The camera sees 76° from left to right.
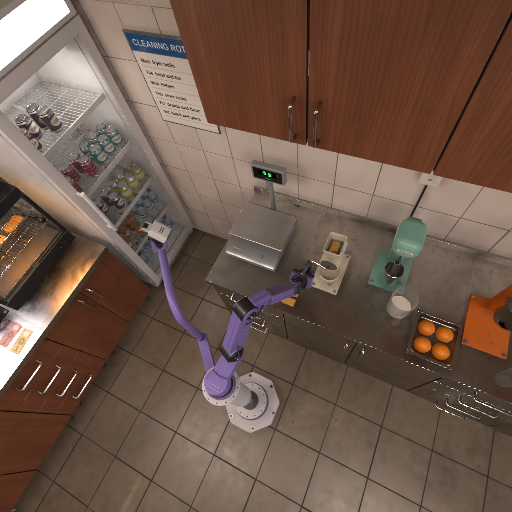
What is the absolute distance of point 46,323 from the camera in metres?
1.784

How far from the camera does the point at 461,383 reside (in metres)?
1.394

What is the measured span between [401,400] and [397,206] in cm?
133.3

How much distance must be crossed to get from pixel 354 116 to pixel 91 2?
1268 millimetres

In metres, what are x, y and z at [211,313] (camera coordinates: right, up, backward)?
(-0.356, -0.460, -2.592)

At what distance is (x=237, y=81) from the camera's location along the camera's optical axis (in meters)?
1.002

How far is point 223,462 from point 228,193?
5.799 ft

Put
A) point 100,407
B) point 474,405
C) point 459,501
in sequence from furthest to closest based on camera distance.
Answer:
point 100,407
point 459,501
point 474,405

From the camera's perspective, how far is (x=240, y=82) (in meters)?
1.001

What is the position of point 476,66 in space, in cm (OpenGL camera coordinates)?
(47.4, 40.7, -69.7)

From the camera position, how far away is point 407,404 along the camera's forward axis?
212.2 cm

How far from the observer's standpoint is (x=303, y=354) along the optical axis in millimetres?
2353

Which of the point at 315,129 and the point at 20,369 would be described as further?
the point at 20,369

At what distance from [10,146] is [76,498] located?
2.177 m

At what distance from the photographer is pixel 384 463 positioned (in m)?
1.990

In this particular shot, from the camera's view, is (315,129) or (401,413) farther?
(401,413)

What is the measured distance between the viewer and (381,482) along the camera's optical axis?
6.392ft

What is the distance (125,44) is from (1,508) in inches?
105.14

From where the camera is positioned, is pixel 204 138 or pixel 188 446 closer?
pixel 204 138

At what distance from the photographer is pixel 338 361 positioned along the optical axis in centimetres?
215.1

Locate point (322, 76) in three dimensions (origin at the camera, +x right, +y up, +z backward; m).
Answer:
(0.178, 0.480, -0.868)

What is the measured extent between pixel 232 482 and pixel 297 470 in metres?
0.417

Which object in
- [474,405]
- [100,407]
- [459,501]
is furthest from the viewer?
[100,407]
